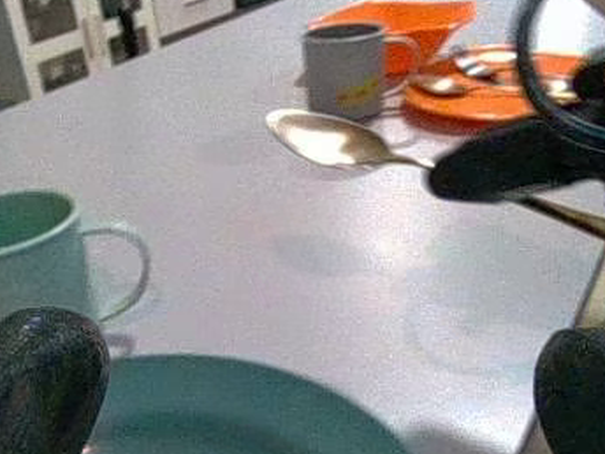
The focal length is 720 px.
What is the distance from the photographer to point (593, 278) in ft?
1.349

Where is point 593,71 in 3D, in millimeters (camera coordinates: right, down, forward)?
(98, -52, 253)

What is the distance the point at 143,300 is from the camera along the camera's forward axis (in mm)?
418

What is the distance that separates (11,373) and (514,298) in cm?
35.5

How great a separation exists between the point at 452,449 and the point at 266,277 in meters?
0.175

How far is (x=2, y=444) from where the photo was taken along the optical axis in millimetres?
67

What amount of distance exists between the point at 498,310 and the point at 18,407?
343mm

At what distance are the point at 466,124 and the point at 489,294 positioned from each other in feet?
0.886

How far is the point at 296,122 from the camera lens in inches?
14.27

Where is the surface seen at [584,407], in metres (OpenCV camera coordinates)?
(0.036, 0.023, 0.092)

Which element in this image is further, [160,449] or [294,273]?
[294,273]

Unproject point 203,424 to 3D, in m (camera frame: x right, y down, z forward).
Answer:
(-0.042, 0.084, 0.298)

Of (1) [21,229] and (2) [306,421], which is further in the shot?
(1) [21,229]

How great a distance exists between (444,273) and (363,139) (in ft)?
0.359

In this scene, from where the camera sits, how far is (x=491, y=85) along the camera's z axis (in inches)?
28.22

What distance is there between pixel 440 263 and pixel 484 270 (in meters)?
0.026

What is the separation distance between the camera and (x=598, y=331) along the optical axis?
0.097m

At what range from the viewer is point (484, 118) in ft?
2.071

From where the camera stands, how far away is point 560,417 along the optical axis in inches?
3.82

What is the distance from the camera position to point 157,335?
384 millimetres
